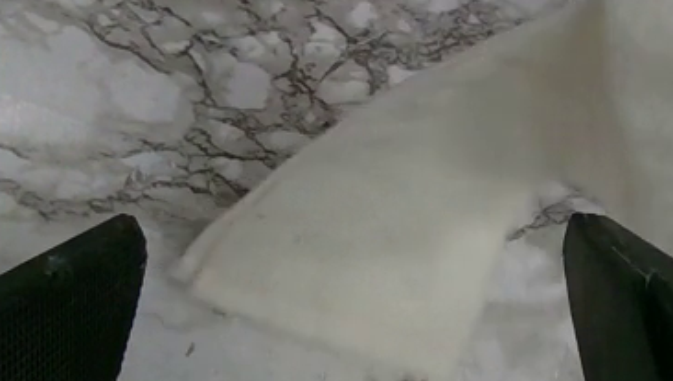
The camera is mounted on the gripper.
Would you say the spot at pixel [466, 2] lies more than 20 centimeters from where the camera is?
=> Yes
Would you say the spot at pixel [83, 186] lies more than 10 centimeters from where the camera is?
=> Yes
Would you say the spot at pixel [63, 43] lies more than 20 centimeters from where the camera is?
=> Yes
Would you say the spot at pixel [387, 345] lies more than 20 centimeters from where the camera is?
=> Yes
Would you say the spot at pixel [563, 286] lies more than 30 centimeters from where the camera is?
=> Yes
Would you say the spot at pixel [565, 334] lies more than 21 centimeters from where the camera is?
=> Yes
